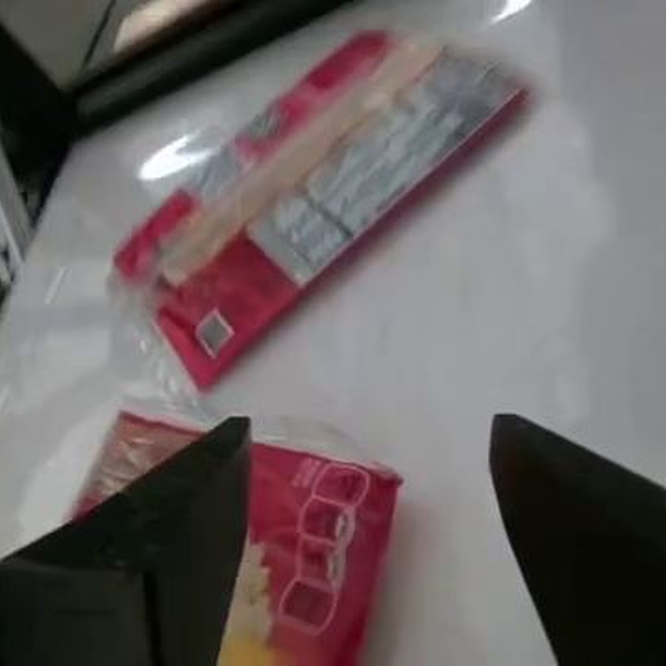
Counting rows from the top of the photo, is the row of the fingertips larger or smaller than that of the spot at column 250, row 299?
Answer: larger
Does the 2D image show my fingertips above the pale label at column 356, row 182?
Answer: no
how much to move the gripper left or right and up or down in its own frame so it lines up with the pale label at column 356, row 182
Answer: right 0.5 centimetres; up 3.2 centimetres
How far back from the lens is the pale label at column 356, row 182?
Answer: 21.6 centimetres
